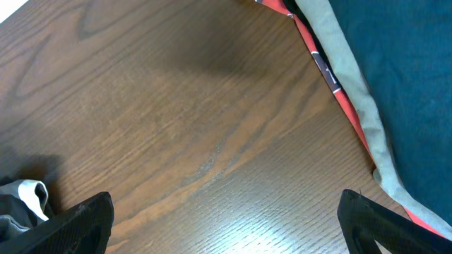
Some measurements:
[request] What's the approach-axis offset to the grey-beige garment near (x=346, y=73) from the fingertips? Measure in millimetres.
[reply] 142 millimetres.
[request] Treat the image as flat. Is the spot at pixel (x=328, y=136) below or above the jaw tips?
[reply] Above.
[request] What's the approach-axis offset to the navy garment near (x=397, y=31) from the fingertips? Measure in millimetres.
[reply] 135 millimetres.
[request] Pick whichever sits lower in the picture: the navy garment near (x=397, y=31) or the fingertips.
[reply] The fingertips.
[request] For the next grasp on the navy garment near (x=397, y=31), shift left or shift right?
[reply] Right.
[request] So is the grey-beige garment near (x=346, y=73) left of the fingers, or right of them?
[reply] Right.
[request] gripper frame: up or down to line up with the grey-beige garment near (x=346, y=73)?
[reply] Up.
